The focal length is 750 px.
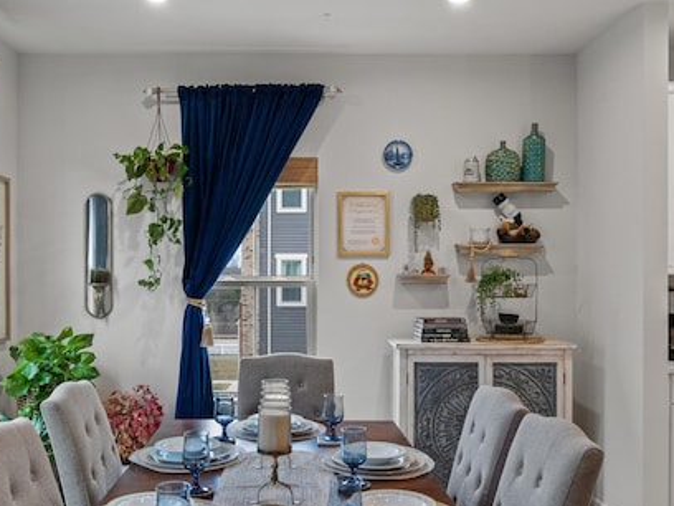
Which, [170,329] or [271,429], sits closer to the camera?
[271,429]

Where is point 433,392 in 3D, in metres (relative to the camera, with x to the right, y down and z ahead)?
(0.54, 0.78, 4.16)

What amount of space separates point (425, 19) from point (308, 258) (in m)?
1.56

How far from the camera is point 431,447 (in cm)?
415

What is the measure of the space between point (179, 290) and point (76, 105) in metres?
1.29

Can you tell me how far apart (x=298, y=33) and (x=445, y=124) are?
1066mm

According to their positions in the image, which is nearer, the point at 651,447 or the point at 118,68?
the point at 651,447

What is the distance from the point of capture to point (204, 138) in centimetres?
444

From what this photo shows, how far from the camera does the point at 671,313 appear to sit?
4173 mm

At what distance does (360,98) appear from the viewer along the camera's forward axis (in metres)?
4.61

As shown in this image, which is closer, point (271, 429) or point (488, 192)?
point (271, 429)

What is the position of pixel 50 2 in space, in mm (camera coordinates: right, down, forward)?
(-1410, -1228, 3650)

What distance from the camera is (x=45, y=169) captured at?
447 cm

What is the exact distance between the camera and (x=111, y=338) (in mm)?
4461

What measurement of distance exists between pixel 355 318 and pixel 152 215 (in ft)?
4.55

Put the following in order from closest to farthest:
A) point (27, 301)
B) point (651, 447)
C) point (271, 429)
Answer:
point (271, 429) < point (651, 447) < point (27, 301)

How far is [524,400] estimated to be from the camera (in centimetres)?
419

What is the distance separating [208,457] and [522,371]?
8.34 feet

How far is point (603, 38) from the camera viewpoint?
4308 millimetres

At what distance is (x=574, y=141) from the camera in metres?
4.70

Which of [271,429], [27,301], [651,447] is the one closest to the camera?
[271,429]

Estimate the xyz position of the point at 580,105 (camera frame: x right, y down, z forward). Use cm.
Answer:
(146, -89, 465)

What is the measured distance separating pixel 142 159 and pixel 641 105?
8.79ft
